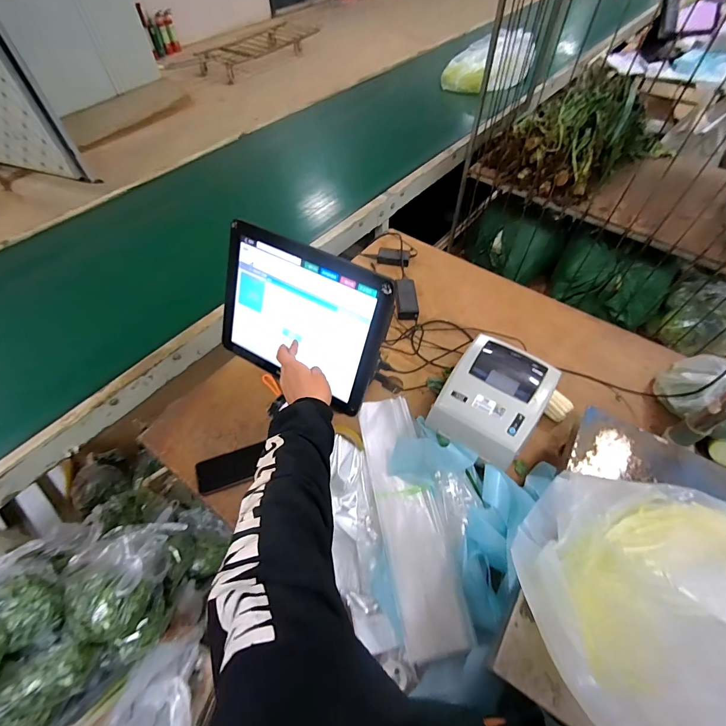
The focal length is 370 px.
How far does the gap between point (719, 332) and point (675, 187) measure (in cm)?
61.0

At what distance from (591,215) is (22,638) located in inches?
78.10

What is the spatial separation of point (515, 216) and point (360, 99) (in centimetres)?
114.2

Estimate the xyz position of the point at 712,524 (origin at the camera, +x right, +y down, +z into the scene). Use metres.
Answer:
(0.493, 0.229, 0.514)

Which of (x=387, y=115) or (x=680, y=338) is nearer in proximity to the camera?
(x=680, y=338)

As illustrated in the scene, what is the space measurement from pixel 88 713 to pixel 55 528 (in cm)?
44.9

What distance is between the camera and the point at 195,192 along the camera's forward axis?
67.12 inches

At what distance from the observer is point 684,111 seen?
6.318 feet

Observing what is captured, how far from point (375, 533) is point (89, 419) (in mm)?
705

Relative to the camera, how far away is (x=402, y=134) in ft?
7.24

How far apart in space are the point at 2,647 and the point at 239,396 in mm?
616

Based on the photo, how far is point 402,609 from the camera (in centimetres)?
59.8

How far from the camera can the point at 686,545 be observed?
0.50 metres

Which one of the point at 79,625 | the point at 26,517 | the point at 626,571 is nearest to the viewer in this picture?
the point at 626,571

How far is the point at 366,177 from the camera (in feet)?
7.72

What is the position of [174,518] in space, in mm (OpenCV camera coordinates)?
(-559, 463, 1078)

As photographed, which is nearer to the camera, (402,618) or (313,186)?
(402,618)

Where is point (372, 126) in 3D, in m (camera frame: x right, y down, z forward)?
(0.052, -1.355, 2.199)

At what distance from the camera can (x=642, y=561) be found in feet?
1.57

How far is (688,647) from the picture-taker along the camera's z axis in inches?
13.27

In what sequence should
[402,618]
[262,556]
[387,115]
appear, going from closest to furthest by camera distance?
[262,556] → [402,618] → [387,115]

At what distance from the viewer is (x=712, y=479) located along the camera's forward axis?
0.62 meters

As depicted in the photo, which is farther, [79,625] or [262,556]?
[79,625]
